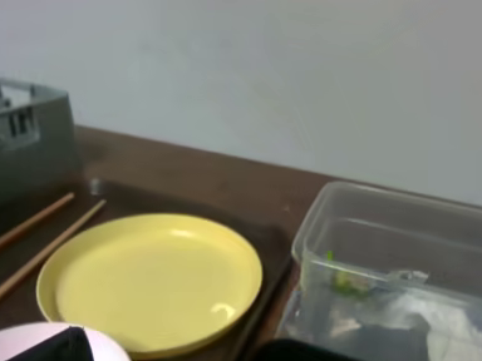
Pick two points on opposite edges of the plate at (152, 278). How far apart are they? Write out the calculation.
True span ≈ 18.0 cm
Edges: (38, 286), (259, 286)
Span in the image = 259 - 38 = 221 px
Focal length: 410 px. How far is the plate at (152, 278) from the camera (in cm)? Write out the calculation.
Distance = focal length · true span / span in the image = 410 · 18.0 / 221 = 33.4 cm
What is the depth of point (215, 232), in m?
0.422
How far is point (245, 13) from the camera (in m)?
0.564
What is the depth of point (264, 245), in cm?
43.1
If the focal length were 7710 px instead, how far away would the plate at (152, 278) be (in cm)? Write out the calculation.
Distance = focal length · true span / span in the image = 7710 · 18.0 / 221 = 628.0 cm
